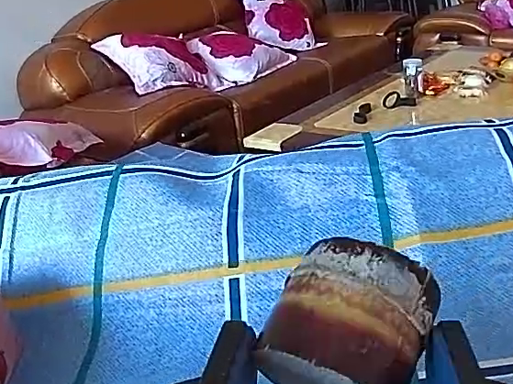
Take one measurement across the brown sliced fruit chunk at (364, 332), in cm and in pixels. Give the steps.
True size ~ 3.1 cm
Endpoints: (278, 299), (421, 354)
Size in the image = sqrt((421 - 278)**2 + (354 - 299)**2) = 153 px
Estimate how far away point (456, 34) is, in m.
3.16
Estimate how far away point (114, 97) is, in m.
2.09
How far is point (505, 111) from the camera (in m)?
1.56
